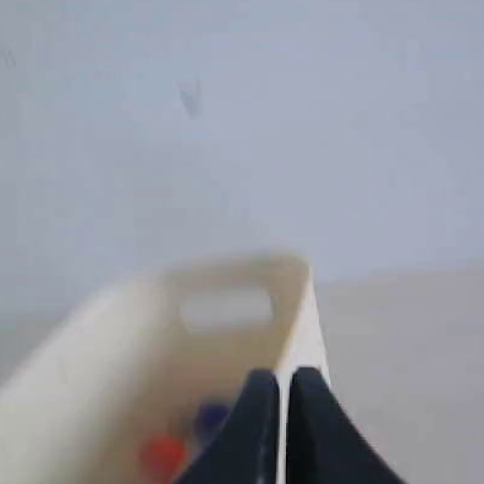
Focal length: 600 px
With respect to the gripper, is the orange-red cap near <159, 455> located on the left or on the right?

Looks like left.

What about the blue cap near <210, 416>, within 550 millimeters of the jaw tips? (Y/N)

Y

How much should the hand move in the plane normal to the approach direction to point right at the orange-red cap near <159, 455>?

It's 9.8 centimeters to the left and 24.7 centimeters down.

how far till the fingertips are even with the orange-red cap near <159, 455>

29.3 centimeters.

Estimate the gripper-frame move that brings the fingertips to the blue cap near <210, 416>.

The TCP reaches the blue cap near <210, 416> after a tool-frame translation of 6.0 centimeters to the left, 23.4 centimeters down and 32.5 centimeters forward.

